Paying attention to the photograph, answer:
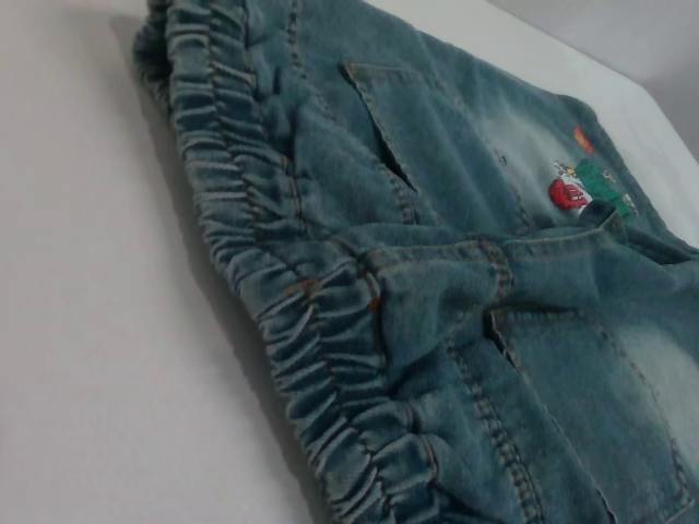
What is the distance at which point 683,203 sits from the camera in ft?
2.458

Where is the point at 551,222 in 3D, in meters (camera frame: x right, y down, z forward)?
(0.135, -0.028, 0.437)

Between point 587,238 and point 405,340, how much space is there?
0.162 m

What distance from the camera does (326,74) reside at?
33.3 cm

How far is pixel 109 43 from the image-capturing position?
10.24 inches

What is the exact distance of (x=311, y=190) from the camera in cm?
25.9

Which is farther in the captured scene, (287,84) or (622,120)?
(622,120)

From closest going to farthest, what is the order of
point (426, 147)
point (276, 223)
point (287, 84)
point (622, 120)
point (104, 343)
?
1. point (104, 343)
2. point (276, 223)
3. point (287, 84)
4. point (426, 147)
5. point (622, 120)

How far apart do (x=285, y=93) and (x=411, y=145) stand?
0.092 metres

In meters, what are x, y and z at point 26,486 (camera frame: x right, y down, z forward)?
(-0.076, 0.053, 0.161)

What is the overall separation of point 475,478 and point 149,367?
123 millimetres

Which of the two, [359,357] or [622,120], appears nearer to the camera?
[359,357]

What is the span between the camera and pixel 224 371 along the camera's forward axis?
214 mm

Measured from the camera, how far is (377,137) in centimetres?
33.8

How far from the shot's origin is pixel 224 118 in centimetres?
25.3

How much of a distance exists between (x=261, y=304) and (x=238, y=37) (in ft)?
0.395

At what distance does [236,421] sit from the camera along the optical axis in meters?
0.208

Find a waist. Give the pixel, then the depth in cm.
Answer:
[274, 296], 22.0 cm

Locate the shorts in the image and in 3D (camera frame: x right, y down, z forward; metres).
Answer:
(459, 218), at (0.061, -0.024, 0.352)
